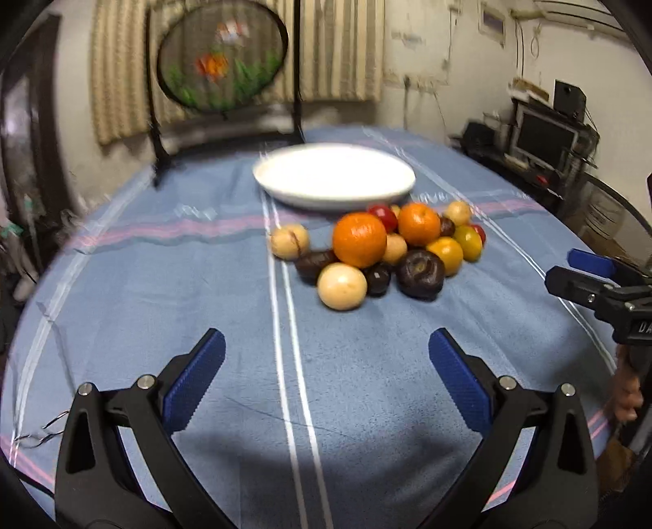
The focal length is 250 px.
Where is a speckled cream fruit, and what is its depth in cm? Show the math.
Pixel: (340, 283)
Opposite edges: (318, 279), (365, 296)
Apparent size = sqrt((365 - 318)^2 + (296 - 279)^2) = 50 px
True size ≈ 4.0 cm
Distance from the camera = focal length * true size / apparent size = 250 * 4.0 / 50 = 20.0 cm
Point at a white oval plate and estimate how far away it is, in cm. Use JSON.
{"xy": [322, 177], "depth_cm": 42.0}
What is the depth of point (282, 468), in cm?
10.6
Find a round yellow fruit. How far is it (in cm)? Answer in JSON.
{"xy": [447, 248], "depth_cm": 22.5}
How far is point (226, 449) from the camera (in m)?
0.11
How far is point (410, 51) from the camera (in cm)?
94.1
